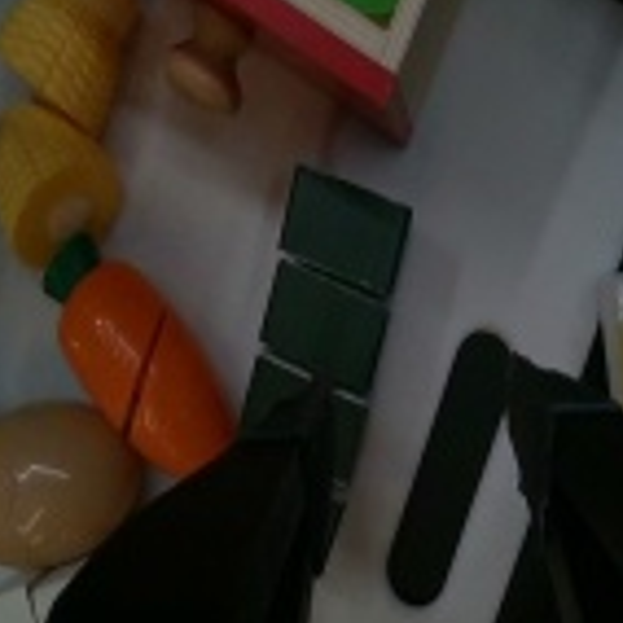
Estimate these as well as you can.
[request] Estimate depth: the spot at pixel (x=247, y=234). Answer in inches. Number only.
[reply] 10.1
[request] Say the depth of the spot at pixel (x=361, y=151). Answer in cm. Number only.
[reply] 24.9
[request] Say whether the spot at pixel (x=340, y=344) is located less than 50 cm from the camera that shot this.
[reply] yes
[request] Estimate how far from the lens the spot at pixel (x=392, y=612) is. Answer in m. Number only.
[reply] 0.254
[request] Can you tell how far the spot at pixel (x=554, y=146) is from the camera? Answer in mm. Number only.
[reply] 238
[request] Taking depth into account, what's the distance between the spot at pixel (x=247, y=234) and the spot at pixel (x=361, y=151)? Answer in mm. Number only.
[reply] 47
